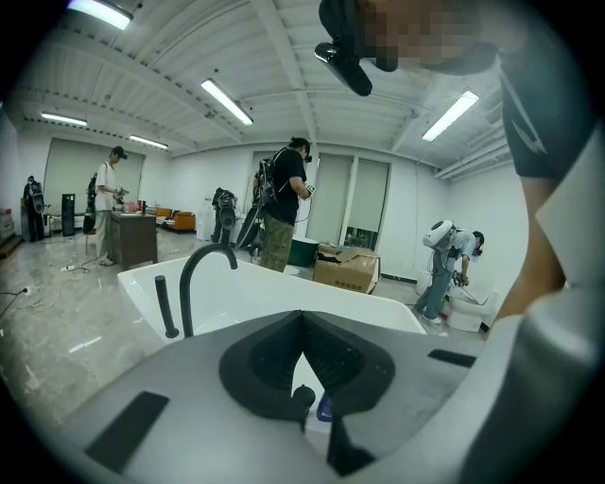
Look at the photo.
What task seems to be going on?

Someone seems to be using a hand-held gripper at a white bathtub, perhaps to practise cleaning it.

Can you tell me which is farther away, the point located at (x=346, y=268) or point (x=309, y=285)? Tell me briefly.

The point located at (x=346, y=268) is more distant.

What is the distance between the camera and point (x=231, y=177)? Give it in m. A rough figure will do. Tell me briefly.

About 3.6 meters from the camera.

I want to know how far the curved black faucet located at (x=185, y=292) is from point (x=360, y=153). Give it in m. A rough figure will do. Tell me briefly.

Around 3.8 meters.

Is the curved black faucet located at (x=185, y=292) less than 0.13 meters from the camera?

no

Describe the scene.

A fisheye view shows a large white room with a shiny grey floor and strip lights on the ceiling. Several people wearing backpack-like gear are working at different spots, including a desk and a toilet. A white bathtub with a black faucet sits just beyond the gripper.

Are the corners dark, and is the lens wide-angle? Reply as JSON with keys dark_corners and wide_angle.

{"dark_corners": true, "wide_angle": true}

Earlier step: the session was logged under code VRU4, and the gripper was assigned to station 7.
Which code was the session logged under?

The session was logged under code VRU4.

